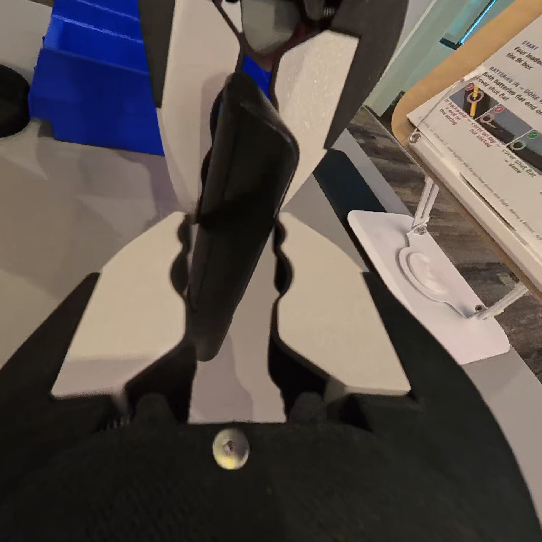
The distance from the camera to the instruction board near column 505, row 142 comes out to 0.309 meters.
Relative to the camera, the white stand near column 426, row 282 sits at a depth of 0.433 meters.
The z-distance from the camera to the spot at pixel column 145, row 285 is 0.086 meters.
Between the remote near column 245, row 174 and the instruction board near column 505, row 142, the distance is 0.321 meters.
Of the remote near column 245, row 174 and the blue bin near column 94, row 87, the one sitting further away is the blue bin.
